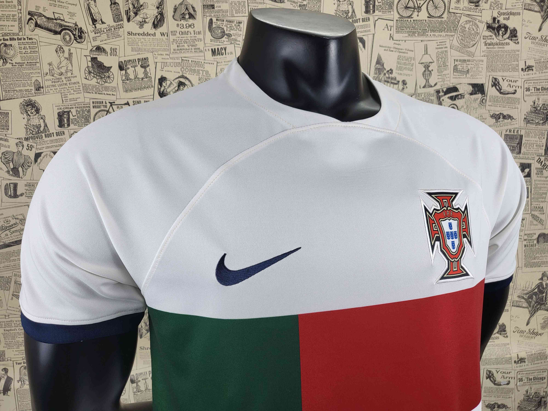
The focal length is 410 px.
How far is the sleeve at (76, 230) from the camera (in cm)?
36.1
